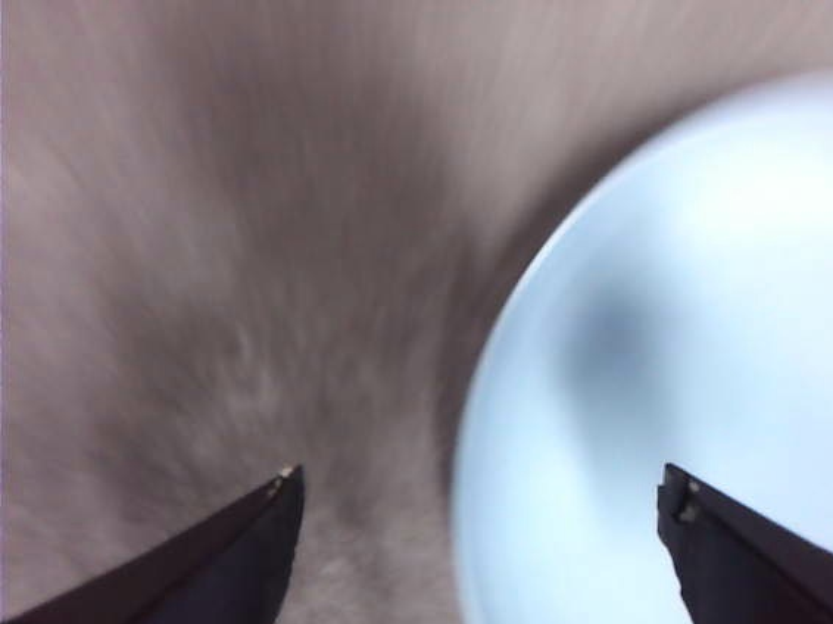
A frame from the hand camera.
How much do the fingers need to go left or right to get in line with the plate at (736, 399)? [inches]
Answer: Approximately 2.8 inches to the right.
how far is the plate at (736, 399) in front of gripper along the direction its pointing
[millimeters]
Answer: Roughly 56 millimeters ahead of the tips.
